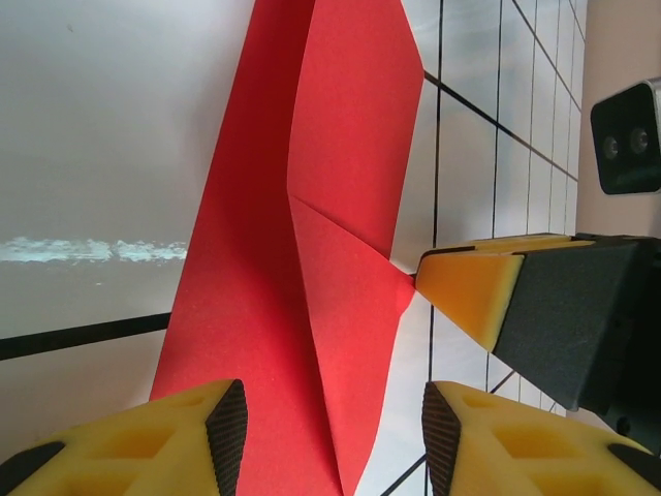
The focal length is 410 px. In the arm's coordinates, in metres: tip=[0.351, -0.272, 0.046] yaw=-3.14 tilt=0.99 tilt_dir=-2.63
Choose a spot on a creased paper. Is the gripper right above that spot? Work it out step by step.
Creased paper: pixel (300, 207)
Spot straight below the gripper: (230, 367)
Error right in the image ≈ 0.027 m
Error up in the image ≈ 0.046 m
Image right, in the arm's axes = (cos(yaw), sin(yaw)) = (cos(-3.14), sin(-3.14)) = (-1.000, -0.002)
Image up, in the arm's axes = (-sin(yaw), cos(yaw)) = (0.002, -1.000)
Move = error right × image right + error up × image up = 0.027 × (-1.000, -0.002) + 0.046 × (0.002, -1.000) = (-0.027, -0.046) m
New position = tip + move = (0.351, -0.272) + (-0.027, -0.046) = (0.324, -0.318) m
Distance to move = √((-0.027)² + (-0.046)²) = 0.053 m
Lined up (within 0.02 m)? 0.053 ≥ 0.02, so no
